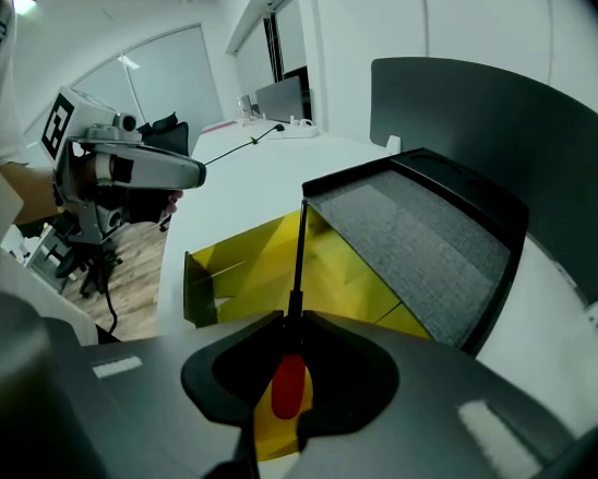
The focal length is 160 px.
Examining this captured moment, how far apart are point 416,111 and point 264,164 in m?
0.406

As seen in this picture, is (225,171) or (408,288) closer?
(408,288)

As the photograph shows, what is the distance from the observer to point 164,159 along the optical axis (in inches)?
4.10

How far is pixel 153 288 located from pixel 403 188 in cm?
171.1

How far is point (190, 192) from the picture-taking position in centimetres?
38.7

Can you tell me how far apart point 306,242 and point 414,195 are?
5.81 inches

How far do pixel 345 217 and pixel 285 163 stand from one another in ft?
1.080

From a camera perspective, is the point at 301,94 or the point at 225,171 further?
the point at 301,94

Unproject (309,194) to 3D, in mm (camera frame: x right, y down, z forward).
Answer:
(12, -53, 190)

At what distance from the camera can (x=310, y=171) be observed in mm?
367

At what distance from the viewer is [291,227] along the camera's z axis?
0.207 metres

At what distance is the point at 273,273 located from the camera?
0.193 m

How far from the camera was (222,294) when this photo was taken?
7.12 inches

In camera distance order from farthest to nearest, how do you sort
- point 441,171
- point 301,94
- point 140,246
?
1. point 140,246
2. point 301,94
3. point 441,171

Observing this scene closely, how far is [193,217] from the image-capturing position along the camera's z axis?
0.987 ft

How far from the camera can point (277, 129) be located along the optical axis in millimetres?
591

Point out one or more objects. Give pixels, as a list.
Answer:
- thin dark shaft (297, 255)
- red handle (288, 384)

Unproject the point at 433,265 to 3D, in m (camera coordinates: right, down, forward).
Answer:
(0.108, 0.022, 0.111)
